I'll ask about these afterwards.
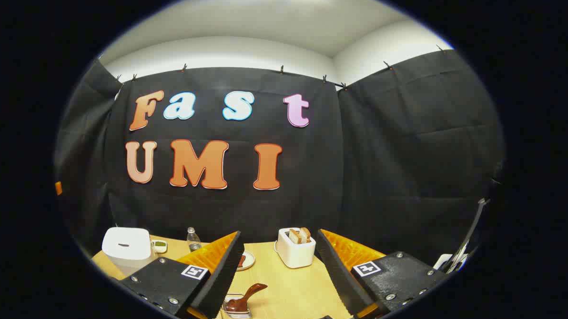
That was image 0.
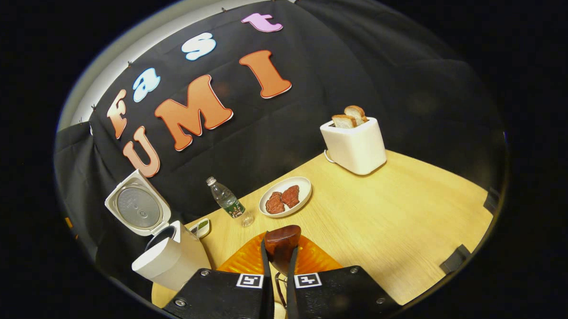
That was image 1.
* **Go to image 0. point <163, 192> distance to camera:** 725 mm
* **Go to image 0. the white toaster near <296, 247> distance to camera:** 526 mm
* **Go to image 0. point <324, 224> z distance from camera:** 1009 mm
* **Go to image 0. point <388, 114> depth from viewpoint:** 742 mm
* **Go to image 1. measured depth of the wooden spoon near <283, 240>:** 98 mm
